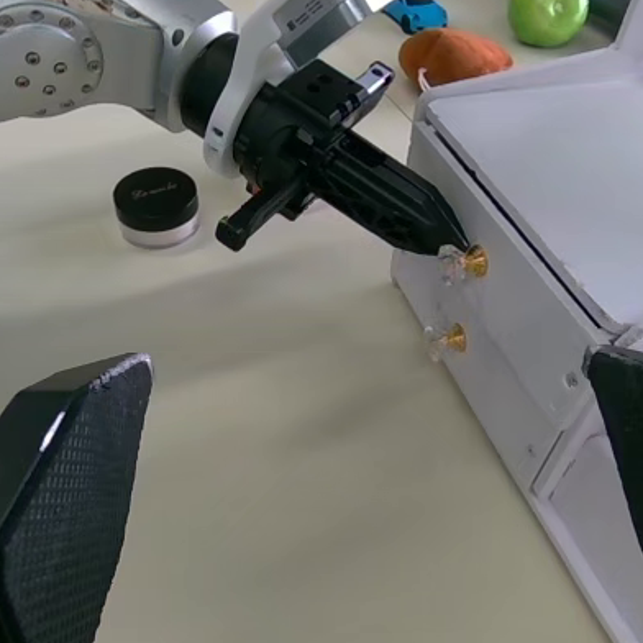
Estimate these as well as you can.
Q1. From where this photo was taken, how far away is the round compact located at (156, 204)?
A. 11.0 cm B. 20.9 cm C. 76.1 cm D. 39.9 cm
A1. D.

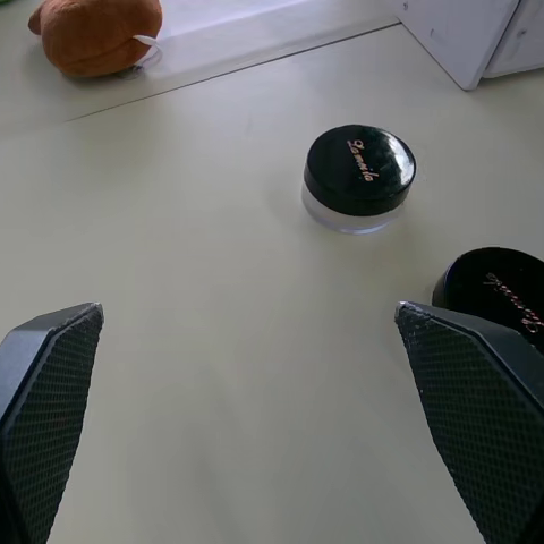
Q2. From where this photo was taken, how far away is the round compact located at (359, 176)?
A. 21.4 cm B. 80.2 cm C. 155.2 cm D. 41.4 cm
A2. A.

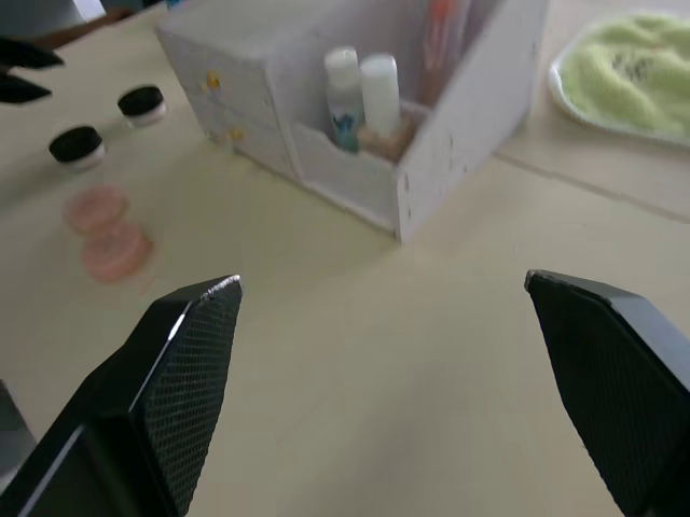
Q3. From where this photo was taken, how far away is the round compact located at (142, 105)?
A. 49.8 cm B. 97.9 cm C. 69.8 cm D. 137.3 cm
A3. A.

